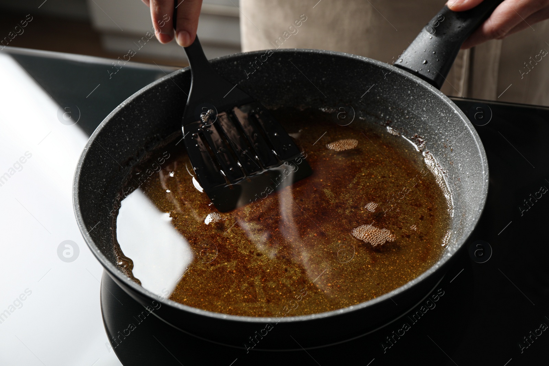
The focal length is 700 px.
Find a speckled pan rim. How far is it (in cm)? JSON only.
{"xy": [287, 319], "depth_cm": 43.5}
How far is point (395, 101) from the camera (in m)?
0.636
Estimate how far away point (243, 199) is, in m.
0.584
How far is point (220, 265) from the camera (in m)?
0.544
